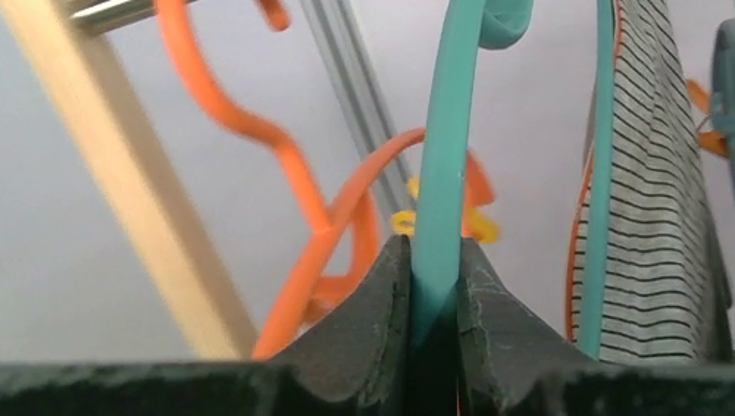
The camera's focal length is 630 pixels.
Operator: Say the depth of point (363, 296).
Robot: 4.2 inches
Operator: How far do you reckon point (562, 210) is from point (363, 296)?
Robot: 22.0 inches
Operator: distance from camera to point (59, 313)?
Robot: 23.9 inches
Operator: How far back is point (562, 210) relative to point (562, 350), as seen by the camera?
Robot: 21.5 inches
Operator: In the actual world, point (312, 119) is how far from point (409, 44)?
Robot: 4.7 inches
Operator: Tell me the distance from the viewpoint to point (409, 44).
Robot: 23.5 inches
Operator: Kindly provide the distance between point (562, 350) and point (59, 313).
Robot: 23.9 inches
